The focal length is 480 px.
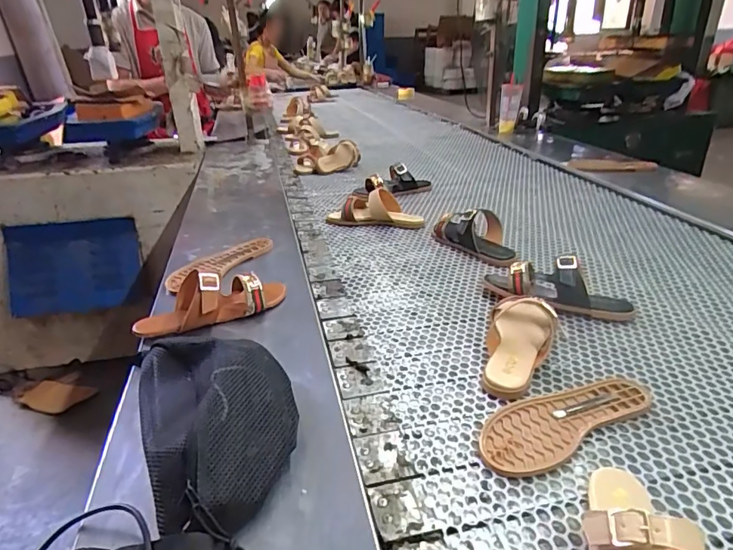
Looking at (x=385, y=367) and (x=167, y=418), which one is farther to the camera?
(x=385, y=367)

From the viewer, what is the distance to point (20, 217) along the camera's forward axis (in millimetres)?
1599

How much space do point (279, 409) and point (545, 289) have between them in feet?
1.613

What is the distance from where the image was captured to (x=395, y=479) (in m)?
0.485

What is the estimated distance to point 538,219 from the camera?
1134 millimetres

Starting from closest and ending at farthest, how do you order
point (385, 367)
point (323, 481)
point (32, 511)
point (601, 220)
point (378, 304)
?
point (323, 481)
point (385, 367)
point (378, 304)
point (601, 220)
point (32, 511)

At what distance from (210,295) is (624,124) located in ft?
6.673

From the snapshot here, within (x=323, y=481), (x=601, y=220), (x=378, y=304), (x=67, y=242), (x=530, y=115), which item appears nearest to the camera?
(x=323, y=481)

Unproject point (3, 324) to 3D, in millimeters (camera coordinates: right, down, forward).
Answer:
(-1292, 176, 1721)

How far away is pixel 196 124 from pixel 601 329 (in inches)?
66.22

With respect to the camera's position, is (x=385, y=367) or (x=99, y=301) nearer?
(x=385, y=367)

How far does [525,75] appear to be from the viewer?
1.975m

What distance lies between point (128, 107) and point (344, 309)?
132.5 centimetres

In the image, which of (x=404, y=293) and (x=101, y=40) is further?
(x=101, y=40)

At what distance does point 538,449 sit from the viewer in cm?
50.5

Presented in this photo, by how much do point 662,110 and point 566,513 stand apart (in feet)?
7.080

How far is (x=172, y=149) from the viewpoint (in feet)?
6.252

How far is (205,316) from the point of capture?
67.2cm

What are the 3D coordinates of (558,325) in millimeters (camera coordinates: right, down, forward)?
(276, 72, 696)

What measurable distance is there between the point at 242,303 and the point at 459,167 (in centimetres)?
109.9

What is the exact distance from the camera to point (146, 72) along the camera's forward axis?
2468mm

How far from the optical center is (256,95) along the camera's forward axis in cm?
197.7

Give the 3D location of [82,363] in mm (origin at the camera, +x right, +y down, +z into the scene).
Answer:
(-1087, 340, 1852)
